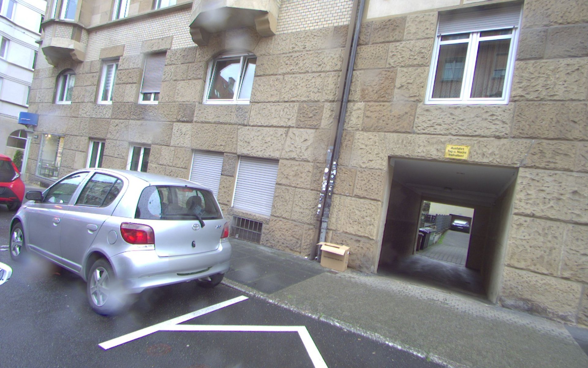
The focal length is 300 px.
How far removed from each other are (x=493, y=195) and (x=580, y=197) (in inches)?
215

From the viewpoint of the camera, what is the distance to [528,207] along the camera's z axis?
4968 millimetres

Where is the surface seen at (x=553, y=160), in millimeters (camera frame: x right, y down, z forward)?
(4149, -495, 4863)

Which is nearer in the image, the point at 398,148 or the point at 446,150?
the point at 446,150

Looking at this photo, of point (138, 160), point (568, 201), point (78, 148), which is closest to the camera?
point (568, 201)

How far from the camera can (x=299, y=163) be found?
724 centimetres

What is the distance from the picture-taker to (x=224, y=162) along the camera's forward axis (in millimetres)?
8473

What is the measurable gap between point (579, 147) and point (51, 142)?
64.7 feet

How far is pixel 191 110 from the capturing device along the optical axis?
9355 mm

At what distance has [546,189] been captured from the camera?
4.87 meters

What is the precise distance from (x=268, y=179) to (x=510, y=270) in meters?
5.32

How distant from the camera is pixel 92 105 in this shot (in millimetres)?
12479

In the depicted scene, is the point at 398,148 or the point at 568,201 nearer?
the point at 568,201

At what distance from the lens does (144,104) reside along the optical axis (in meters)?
11.0

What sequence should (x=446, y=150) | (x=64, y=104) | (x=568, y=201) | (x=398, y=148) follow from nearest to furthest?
(x=568, y=201), (x=446, y=150), (x=398, y=148), (x=64, y=104)

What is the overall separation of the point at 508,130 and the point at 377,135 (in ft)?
7.36

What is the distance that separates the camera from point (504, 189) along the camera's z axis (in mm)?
7530

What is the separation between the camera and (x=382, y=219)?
21.3 ft

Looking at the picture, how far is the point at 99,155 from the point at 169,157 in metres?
4.67

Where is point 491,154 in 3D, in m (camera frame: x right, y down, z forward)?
(3.43, -0.63, 5.29)

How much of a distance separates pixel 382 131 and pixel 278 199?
113 inches

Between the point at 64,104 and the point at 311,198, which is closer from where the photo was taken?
the point at 311,198

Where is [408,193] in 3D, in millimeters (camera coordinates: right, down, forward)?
(4312, 32, 11546)
